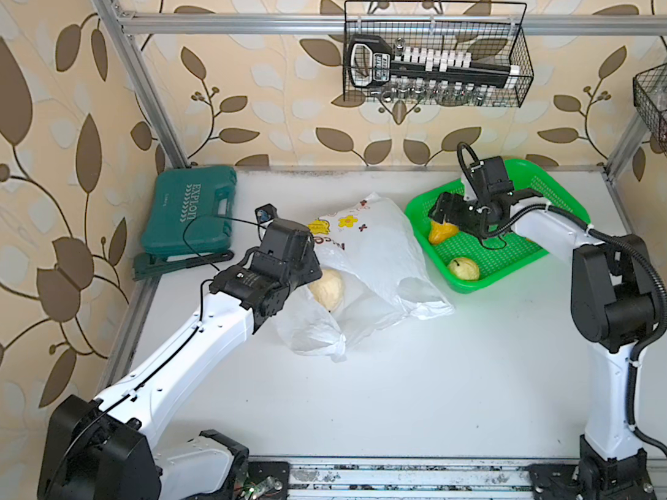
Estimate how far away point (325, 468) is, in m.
0.786
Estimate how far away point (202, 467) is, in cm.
58.7
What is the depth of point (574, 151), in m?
1.223
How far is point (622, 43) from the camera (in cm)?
99.0
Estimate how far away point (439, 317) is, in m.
0.755
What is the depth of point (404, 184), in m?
1.226
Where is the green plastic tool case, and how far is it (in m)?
(190, 212), 1.082 m
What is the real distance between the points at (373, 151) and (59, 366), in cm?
83.6
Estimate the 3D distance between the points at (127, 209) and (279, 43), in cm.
50.8
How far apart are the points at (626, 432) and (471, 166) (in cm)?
48.6
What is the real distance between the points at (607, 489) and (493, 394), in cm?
25.0
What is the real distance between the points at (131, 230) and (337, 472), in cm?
68.9
